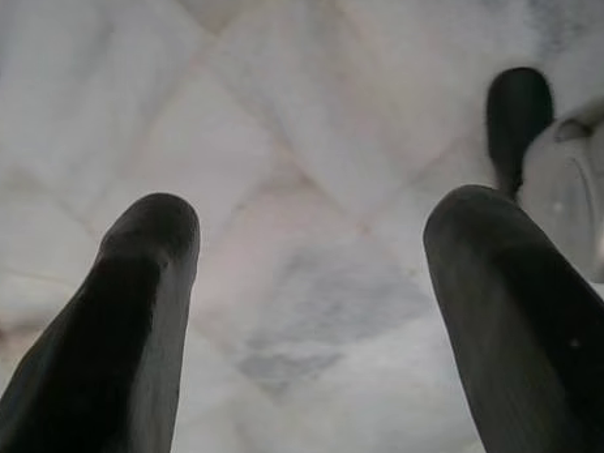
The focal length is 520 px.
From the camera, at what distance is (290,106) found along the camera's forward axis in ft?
1.913

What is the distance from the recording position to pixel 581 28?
535 mm

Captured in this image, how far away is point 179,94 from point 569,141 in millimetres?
430

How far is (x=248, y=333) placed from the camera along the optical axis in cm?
66.9

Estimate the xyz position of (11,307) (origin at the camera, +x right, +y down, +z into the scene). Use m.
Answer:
(-0.405, 0.113, 0.712)

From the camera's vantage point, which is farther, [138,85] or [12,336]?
[12,336]

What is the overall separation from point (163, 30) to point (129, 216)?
1.746ft

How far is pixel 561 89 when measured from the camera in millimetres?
555

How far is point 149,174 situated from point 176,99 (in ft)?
0.318

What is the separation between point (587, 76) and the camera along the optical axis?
54.8 cm

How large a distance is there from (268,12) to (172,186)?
22.8 centimetres

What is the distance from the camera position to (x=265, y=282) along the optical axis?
25.47 inches

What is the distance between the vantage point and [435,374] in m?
0.658

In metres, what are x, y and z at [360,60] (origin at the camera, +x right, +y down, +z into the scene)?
(0.065, -0.181, 0.563)

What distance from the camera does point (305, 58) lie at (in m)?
0.566

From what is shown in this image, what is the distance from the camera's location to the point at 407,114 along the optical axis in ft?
1.892

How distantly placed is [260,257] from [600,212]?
1.432 feet

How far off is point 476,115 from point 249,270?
0.318m

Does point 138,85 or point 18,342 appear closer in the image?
point 138,85

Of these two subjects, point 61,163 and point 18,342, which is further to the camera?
point 18,342

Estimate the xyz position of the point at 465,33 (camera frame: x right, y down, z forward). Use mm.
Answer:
(173, -204, 547)
